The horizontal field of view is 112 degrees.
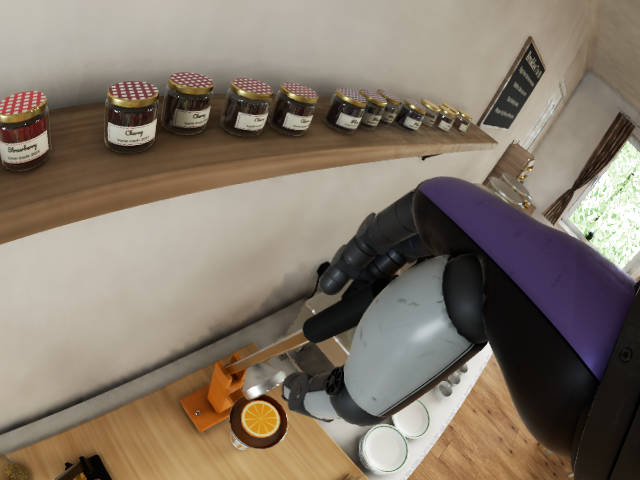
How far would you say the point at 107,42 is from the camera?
211mm

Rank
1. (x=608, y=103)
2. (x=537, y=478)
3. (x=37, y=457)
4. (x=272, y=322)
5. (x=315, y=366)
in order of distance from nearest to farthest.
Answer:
1. (x=37, y=457)
2. (x=315, y=366)
3. (x=272, y=322)
4. (x=537, y=478)
5. (x=608, y=103)

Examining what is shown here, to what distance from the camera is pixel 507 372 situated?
0.289ft

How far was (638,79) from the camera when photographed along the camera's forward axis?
1397mm

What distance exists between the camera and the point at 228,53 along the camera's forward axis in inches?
12.15

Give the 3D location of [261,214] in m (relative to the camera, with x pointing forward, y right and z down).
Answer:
(0.581, -0.105, -0.046)

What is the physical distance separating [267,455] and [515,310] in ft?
2.422

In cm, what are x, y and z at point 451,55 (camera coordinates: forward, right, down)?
(59.6, 28.7, -40.3)

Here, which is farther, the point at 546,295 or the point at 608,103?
the point at 608,103

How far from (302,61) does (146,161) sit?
0.268 meters

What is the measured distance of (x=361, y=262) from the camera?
0.292m

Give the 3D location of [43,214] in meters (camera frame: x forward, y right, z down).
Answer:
(0.154, -0.174, -0.016)

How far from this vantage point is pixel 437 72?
61.3cm

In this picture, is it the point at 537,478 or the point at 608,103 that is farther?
the point at 608,103

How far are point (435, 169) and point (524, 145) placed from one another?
1.918 meters

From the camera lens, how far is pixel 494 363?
2377 millimetres

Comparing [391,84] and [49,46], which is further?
[391,84]

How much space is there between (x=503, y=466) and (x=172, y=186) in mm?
2601

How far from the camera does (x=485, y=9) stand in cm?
53.5

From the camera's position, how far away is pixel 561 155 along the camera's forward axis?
2.766m

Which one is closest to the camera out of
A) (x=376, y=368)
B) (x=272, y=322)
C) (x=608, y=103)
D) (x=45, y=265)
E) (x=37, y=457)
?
(x=376, y=368)

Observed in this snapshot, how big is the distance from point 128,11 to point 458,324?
333 millimetres

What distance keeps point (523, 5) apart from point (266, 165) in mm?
910
